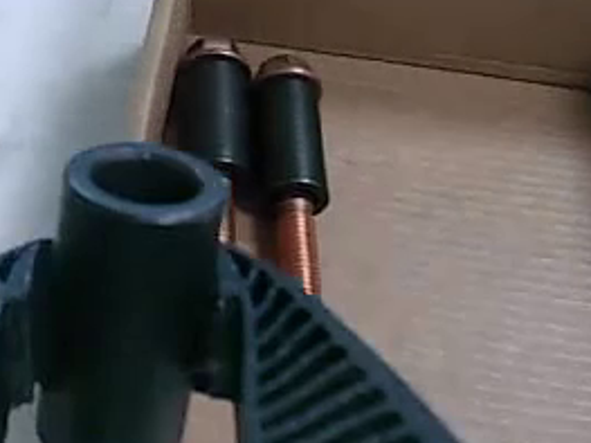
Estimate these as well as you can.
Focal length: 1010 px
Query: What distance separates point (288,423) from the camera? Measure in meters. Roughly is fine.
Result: 0.10 meters, roughly.
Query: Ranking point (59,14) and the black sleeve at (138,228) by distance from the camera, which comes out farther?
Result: Point (59,14) is more distant.
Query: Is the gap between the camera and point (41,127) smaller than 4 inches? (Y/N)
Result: N
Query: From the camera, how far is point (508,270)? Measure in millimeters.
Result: About 272 millimeters.
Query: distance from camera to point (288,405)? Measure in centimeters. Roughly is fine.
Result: The depth is 10 centimeters.
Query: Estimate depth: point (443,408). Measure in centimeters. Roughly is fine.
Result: That's 25 centimeters.
